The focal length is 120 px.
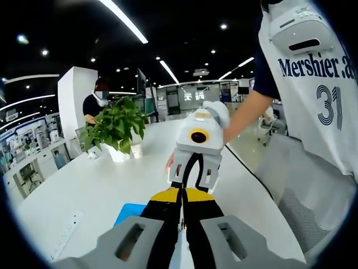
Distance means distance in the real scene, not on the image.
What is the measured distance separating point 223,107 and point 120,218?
0.319 meters

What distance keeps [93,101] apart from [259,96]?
152.7 centimetres

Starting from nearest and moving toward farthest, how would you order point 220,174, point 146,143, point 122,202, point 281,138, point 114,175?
point 281,138 → point 122,202 → point 220,174 → point 114,175 → point 146,143

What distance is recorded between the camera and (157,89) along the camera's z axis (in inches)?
214.80

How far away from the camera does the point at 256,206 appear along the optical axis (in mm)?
223

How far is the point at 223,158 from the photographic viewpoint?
1.669 ft

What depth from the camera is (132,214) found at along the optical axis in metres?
0.241

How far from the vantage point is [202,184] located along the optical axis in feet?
0.547

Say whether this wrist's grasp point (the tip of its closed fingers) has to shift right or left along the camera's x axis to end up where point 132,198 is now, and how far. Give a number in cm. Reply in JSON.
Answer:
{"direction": "left", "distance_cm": 16.4}

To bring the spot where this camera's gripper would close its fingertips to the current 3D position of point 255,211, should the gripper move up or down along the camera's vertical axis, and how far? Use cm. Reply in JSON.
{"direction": "down", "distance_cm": 13.7}

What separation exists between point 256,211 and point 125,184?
1.493 feet

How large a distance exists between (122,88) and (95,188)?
546.2cm

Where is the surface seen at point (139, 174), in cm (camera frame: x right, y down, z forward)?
(-17.7, 17.0, 46.3)

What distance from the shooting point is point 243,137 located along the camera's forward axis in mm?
2771

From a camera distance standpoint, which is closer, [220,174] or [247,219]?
[247,219]

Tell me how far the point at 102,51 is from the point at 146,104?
229.7cm

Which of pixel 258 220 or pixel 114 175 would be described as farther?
pixel 114 175

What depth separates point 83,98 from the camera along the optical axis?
2.135 metres

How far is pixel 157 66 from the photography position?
3.968 m

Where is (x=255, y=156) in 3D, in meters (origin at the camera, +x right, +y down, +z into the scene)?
(1.344, 0.391, 1.784)

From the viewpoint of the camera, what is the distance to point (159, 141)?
88.2 centimetres

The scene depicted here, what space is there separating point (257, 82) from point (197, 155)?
291 millimetres

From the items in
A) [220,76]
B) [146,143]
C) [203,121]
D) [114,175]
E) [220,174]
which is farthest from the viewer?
[220,76]

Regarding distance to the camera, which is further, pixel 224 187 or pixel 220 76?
pixel 220 76

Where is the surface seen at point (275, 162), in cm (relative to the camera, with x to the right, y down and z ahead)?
(29.7, 8.6, 27.5)

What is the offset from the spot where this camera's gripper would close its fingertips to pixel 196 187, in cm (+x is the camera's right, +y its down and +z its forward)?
(2.1, 2.1, 4.8)

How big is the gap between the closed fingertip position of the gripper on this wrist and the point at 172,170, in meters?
0.073
